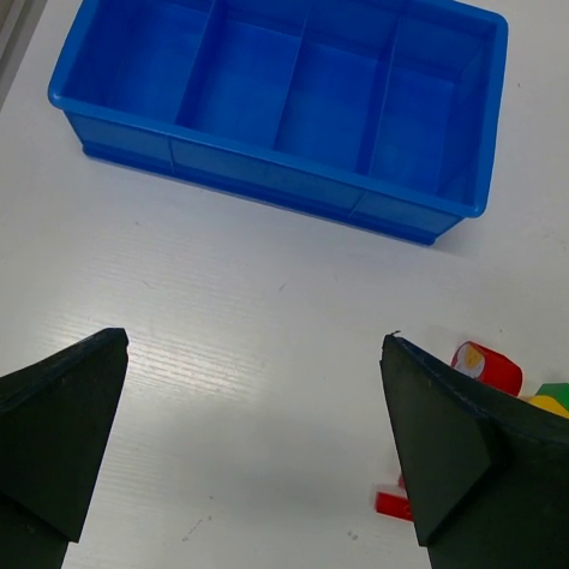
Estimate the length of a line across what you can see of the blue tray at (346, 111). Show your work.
Real size ≈ 34.6 cm
Edges: (73, 26), (495, 137)
Size in the image = √((495 - 73)² + (137 - 26)²) = 436 px
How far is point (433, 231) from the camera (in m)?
0.411
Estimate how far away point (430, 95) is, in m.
0.476
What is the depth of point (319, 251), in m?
0.429
